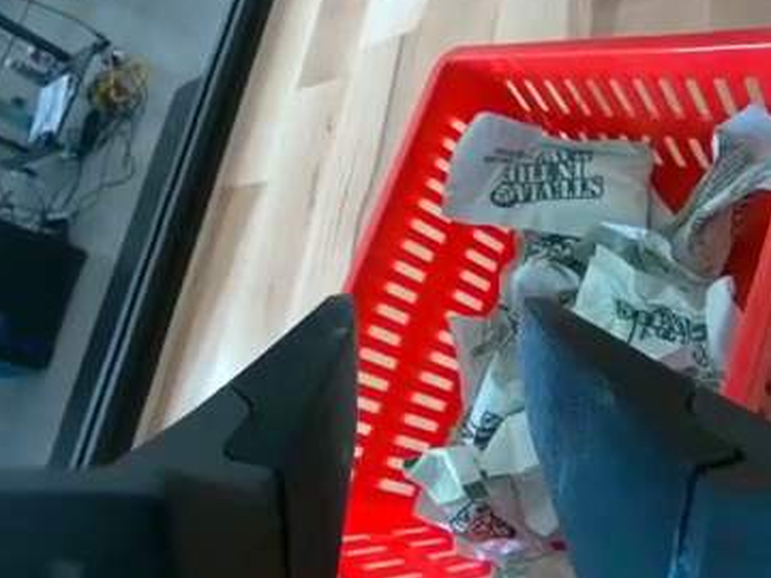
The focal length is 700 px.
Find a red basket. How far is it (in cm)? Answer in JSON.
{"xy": [649, 90], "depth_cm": 17.9}
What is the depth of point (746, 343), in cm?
12.7
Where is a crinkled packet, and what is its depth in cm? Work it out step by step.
Location: (752, 138)
Edge pixels: (687, 266), (770, 116)
Apparent size = √((770 - 687)² + (266 - 116)²) = 171 px
Physical size ≈ 4.2 cm
Depth = focal length × physical size / apparent size = 700 × 4.2 / 171 = 17.2 cm
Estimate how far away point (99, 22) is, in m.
3.528
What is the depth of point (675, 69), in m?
0.169
